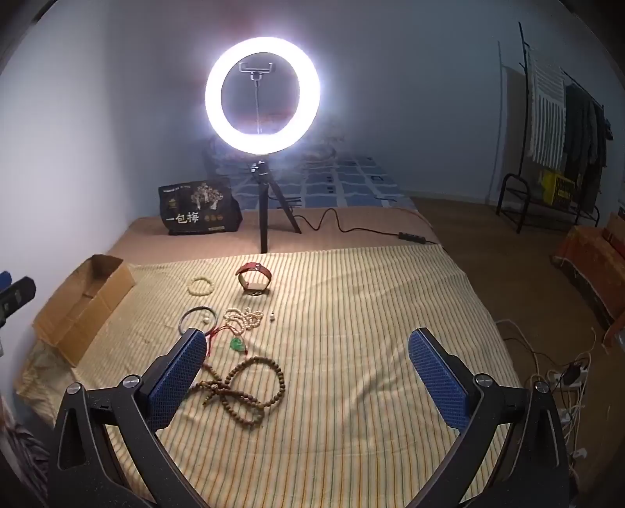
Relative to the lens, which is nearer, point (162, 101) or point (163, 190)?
point (163, 190)

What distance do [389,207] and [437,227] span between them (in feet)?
2.762

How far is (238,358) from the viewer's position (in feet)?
0.999

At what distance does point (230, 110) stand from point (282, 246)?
33.3 cm

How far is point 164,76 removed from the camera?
0.689m

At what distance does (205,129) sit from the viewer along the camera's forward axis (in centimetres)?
115.5

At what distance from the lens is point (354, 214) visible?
67.5cm

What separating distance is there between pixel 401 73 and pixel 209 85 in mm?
1497

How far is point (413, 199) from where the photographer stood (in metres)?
1.708

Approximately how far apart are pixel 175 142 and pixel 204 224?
633mm

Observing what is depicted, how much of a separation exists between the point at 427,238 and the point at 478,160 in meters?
1.621

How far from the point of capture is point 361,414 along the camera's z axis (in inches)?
9.12

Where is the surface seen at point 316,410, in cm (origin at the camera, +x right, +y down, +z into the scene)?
(1.0, 17.5, 23.9)

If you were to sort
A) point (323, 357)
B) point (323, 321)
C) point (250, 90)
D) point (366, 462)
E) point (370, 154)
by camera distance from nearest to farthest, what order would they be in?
point (366, 462)
point (323, 357)
point (323, 321)
point (250, 90)
point (370, 154)

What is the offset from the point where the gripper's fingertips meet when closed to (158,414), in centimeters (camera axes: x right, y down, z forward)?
(-5.3, 1.8, -7.1)

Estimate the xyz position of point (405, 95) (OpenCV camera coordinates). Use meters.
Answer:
(0.687, -1.151, 1.292)

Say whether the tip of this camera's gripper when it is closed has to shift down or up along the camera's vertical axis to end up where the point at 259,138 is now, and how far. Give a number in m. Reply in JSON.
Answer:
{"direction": "up", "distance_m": 0.286}

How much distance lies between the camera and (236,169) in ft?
4.010

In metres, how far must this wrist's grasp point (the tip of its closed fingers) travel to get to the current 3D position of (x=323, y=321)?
0.236

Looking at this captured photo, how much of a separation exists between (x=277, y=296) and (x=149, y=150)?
840 millimetres

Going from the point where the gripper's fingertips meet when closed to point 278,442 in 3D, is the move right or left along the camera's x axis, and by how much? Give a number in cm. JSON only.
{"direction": "left", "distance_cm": 3.3}

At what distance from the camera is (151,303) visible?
0.392m

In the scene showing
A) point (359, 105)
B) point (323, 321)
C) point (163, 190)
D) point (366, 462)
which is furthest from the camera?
point (359, 105)

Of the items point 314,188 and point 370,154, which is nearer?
point 314,188

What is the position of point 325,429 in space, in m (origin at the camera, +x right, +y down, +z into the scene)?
(0.020, 0.189, 0.219)

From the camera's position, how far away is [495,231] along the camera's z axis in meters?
1.292

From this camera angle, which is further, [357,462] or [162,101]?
[162,101]
